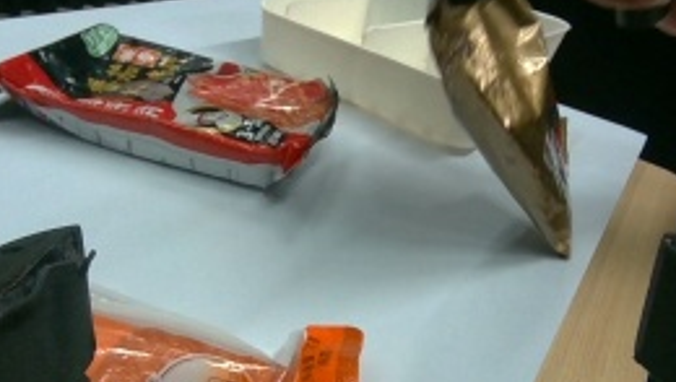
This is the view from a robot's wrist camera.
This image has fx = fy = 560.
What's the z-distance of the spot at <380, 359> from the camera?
23.3 centimeters
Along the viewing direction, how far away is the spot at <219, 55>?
51.6 centimeters
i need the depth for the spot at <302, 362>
19.5 centimeters
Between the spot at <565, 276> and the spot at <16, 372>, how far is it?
30.9 centimeters
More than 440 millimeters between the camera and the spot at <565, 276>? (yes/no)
no
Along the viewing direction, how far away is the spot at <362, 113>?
47.0 centimeters
